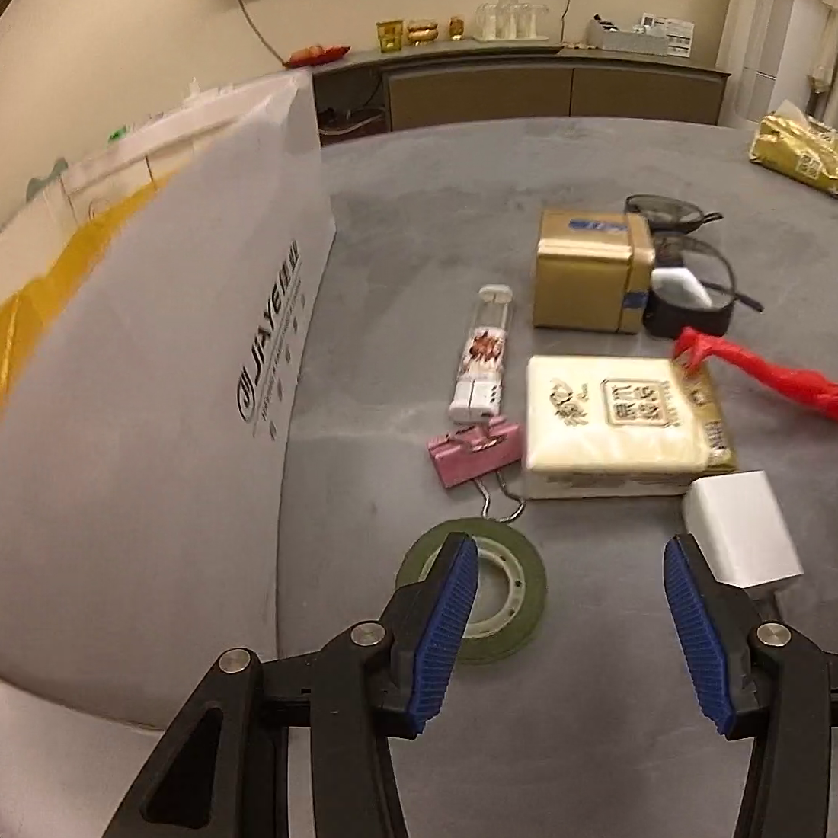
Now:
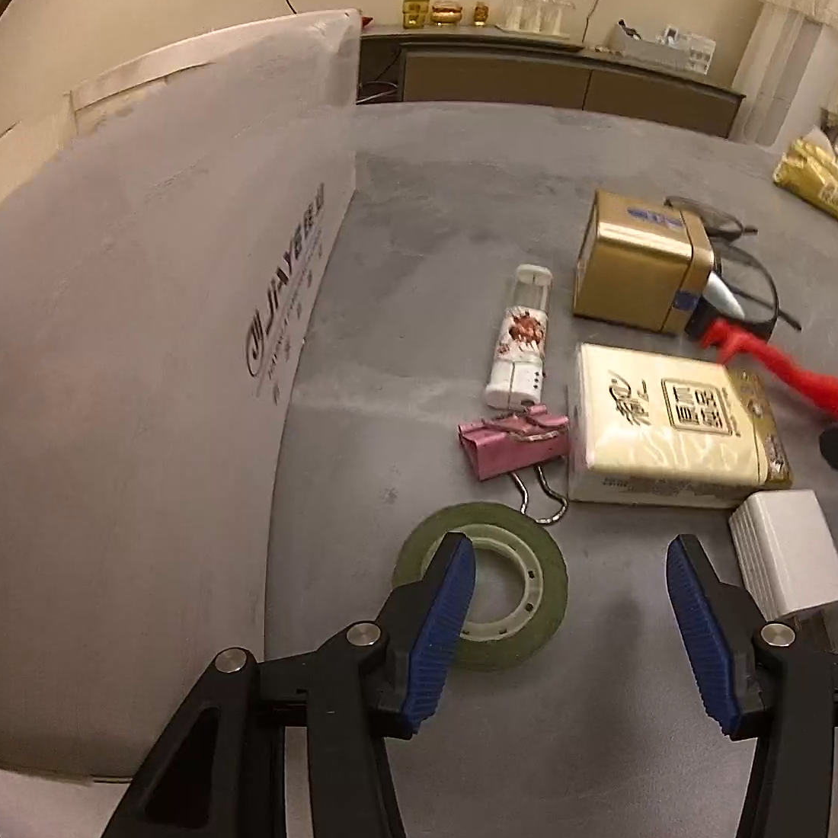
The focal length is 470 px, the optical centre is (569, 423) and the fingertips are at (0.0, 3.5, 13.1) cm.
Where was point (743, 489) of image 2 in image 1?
[685, 476]
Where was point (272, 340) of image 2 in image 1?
[262, 387]
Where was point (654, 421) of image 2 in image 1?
[592, 421]
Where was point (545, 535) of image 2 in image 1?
[518, 535]
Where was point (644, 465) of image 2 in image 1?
[583, 462]
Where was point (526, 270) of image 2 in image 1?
[487, 290]
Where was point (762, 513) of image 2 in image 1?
[708, 496]
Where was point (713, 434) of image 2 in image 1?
[652, 427]
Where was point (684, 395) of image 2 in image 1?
[624, 393]
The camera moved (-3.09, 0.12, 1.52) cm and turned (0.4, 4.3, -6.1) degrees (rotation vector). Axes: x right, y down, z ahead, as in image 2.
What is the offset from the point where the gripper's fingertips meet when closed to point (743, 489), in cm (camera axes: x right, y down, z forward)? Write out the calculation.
In image 1: (685, 476)
Lens distortion: small
Without the rotation = (685, 476) rotated by (-0.4, -4.3, 6.1) degrees = (642, 489)
Disparity in x = 642 - 743 = -101 px
Pixels from centre = 642 - 569 = 73 px
Depth = (focal length × move right - pixels from centre × move ahead) / disparity = (470 × (-3.09) - 73 × 1.52) / (-101) = (-1452.3 - 110.96) / (-101) = -1563.26 / (-101) = 15.5 cm
Right of the camera ≈ 6.0 cm
Down from the camera ≈ 2.3 cm
Offset = (right, down, depth) - fingertips = (6.0, 2.3, 15.5) - (0.0, 3.5, 13.1) = (6.0, -1.2, 2.4) cm
Would the fingertips close on that exact spot? no
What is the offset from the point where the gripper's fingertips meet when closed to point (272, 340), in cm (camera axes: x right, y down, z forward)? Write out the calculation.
In image 1: (262, 387)
Lens distortion: too large to triangulate
Depth by eye ≈ 12.8 cm
Right of the camera ≈ -9.6 cm
Down from the camera ≈ -2.7 cm
Offset = (right, down, depth) - fingertips = (-9.6, -2.7, 12.8) - (0.0, 3.5, 13.1) = (-9.6, -6.2, -0.3) cm
Would the fingertips close on that exact spot? no
